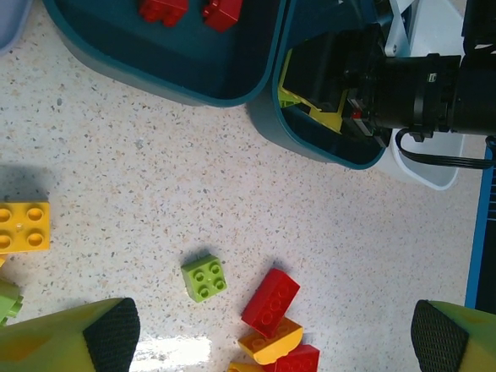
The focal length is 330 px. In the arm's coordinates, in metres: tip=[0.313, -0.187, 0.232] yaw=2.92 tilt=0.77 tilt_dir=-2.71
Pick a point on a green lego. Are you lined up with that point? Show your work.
Green lego: pixel (10, 298)
Going straight down, the gripper lands at: (112, 230)
Gap right in the image ~ -0.067 m
Gap up in the image ~ -0.035 m
Image right, in the arm's axes = (cos(yaw), sin(yaw)) = (cos(2.92), sin(2.92)) = (-0.976, 0.220)
Image up, in the arm's axes = (-sin(yaw), cos(yaw)) = (-0.220, -0.976)
Move = gap right * image right + gap up * image up = -0.067 * (-0.976, 0.220) + (-0.035) * (-0.220, -0.976) = (0.073, 0.019) m
New position = tip + move = (0.313, -0.187) + (0.073, 0.019) = (0.386, -0.168) m
Distance to move = sqrt(0.073**2 + 0.019**2) = 0.075 m
Lined up (within 0.02 m)? 0.075 >= 0.02, so no
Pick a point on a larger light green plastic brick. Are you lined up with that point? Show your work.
Larger light green plastic brick: pixel (204, 274)
Going straight down, the gripper lands at: (112, 230)
Gap right in the image ~ 0.070 m
Gap up in the image ~ -0.043 m
Image right, in the arm's axes = (cos(yaw), sin(yaw)) = (cos(2.92), sin(2.92)) = (-0.976, 0.220)
Image up, in the arm's axes = (-sin(yaw), cos(yaw)) = (-0.220, -0.976)
Move = gap right * image right + gap up * image up = 0.070 * (-0.976, 0.220) + (-0.043) * (-0.220, -0.976) = (-0.059, 0.057) m
New position = tip + move = (0.313, -0.187) + (-0.059, 0.057) = (0.254, -0.130) m
Distance to move = sqrt((-0.059)**2 + 0.057**2) = 0.082 m
Lined up (within 0.02 m)? 0.082 >= 0.02, so no
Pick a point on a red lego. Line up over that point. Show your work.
Red lego: pixel (271, 301)
Going straight down, the gripper lands at: (112, 230)
Gap right in the image ~ 0.146 m
Gap up in the image ~ -0.083 m
Image right, in the arm's axes = (cos(yaw), sin(yaw)) = (cos(2.92), sin(2.92)) = (-0.976, 0.220)
Image up, in the arm's axes = (-sin(yaw), cos(yaw)) = (-0.220, -0.976)
Move = gap right * image right + gap up * image up = 0.146 * (-0.976, 0.220) + (-0.083) * (-0.220, -0.976) = (-0.124, 0.113) m
New position = tip + move = (0.313, -0.187) + (-0.124, 0.113) = (0.189, -0.074) m
Distance to move = sqrt((-0.124)**2 + 0.113**2) = 0.168 m
Lined up before moving (within 0.02 m)? 0.168 >= 0.02, so no
